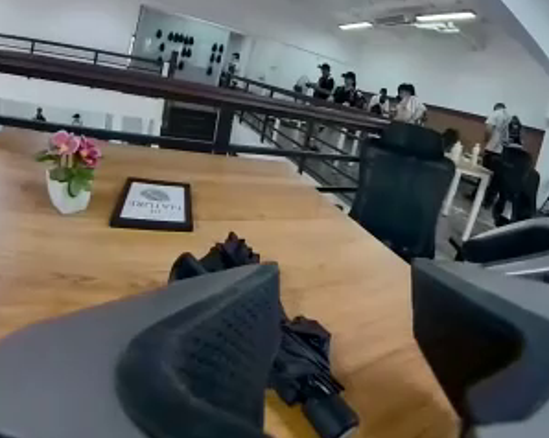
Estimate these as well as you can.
| the spot at pixel (290,208) camera range | 0.75m |
| the umbrella located at (301,372) observed depth | 0.29m |
| 3D distance between the spot at pixel (301,63) and the umbrella located at (301,372) | 5.47m |
| depth to the spot at pixel (455,229) | 2.58m |
| depth order the spot at pixel (393,56) vs the spot at pixel (341,116) - farther | The spot at pixel (393,56) |
